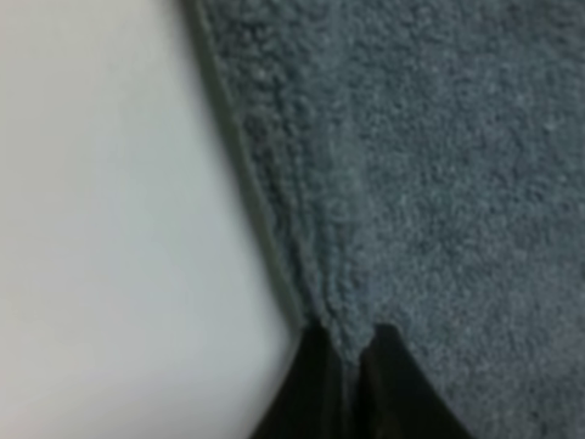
Give the depth of the surface at (x=562, y=134) relative to the camera. -> 5.1 inches
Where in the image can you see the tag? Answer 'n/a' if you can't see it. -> n/a
How much distance separates the camera from the towel at (x=488, y=146)? Answer 'n/a' if you can't see it. -> 5.0 inches
From the camera, how far is the surface at (x=83, y=291)? -> 5.0 inches
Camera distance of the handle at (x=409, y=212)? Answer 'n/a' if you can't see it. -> n/a
